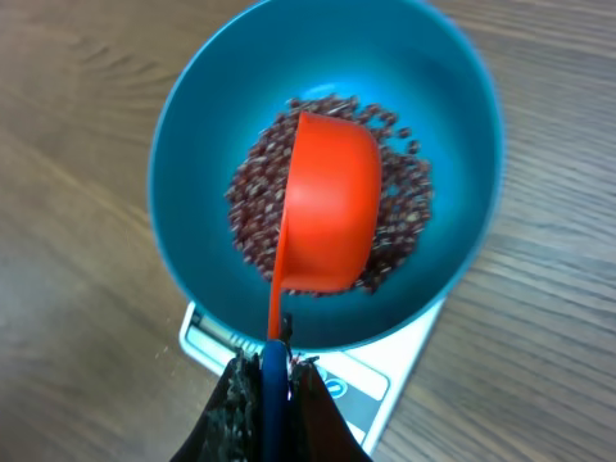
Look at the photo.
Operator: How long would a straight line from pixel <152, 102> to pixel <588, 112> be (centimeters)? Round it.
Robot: 31 centimeters
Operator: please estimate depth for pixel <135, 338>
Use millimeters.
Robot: 333 millimeters
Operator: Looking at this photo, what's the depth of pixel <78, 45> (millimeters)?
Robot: 390 millimeters
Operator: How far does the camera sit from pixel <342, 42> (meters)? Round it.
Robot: 0.22 meters
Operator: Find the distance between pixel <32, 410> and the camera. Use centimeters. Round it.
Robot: 37 centimeters
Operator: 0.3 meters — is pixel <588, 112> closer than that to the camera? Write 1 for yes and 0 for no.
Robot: 1
